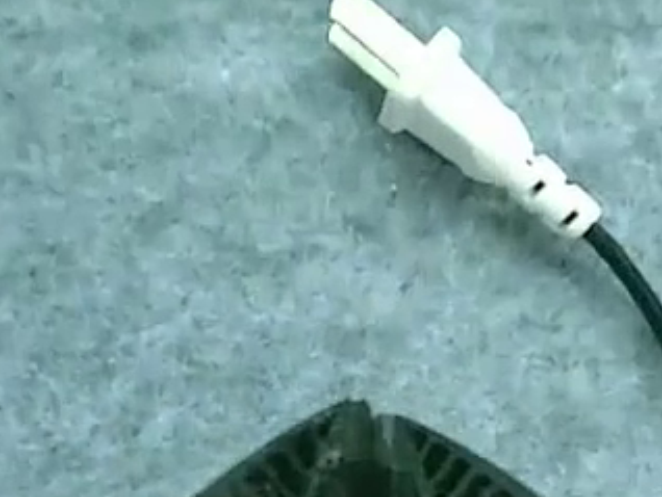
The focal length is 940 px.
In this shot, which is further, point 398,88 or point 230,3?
point 230,3

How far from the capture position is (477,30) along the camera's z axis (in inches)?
6.41

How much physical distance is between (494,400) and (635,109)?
57 millimetres

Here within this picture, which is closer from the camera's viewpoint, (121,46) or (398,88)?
(398,88)

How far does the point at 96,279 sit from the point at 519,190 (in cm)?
7.1

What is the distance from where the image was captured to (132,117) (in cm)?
16.4

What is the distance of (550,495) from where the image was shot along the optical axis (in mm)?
156

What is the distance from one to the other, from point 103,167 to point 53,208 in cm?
1.1

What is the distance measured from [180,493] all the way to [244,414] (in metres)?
0.016

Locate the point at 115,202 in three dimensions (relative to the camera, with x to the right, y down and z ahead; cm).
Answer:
(-3.6, -0.8, 16.3)

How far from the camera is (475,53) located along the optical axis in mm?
163

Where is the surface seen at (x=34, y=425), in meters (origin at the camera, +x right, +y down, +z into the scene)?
(-0.048, 0.029, 0.161)

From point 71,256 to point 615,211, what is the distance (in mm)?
92

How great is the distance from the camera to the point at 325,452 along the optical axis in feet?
0.369

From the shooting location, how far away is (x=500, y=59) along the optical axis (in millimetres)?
162

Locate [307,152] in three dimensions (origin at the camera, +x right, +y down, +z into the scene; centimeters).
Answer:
(-0.4, -1.6, 16.2)

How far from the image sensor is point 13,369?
0.531 ft

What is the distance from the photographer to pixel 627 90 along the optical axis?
161mm

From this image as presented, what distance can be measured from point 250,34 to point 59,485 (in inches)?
3.21

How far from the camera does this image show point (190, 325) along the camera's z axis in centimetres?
16.1
